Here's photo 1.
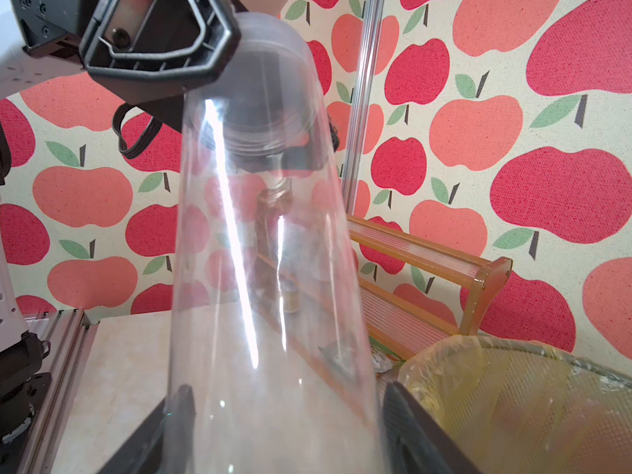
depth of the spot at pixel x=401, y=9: 0.776 metres.
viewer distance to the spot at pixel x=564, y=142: 0.519 metres.
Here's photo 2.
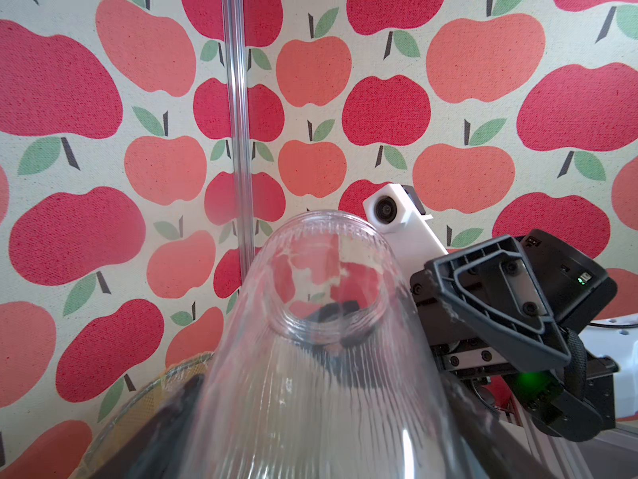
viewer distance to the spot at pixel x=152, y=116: 0.518 metres.
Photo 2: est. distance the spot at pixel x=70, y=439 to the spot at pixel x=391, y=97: 0.819 metres.
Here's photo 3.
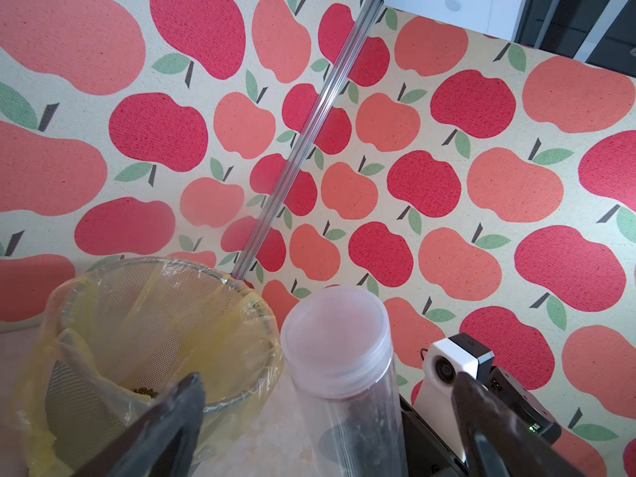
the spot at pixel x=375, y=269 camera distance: 0.724 metres.
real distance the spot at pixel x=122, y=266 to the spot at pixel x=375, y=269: 0.552 metres.
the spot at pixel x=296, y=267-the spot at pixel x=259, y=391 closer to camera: The spot at pixel x=259, y=391.
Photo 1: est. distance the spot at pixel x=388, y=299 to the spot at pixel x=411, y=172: 0.323 metres.
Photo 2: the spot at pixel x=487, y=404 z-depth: 0.159 metres.
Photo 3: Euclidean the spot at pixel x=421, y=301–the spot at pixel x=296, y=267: 0.384 metres.
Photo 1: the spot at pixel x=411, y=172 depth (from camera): 0.770 metres.
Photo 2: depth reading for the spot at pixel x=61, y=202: 0.403 metres.
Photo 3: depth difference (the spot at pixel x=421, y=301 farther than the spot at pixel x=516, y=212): 0.093 metres.
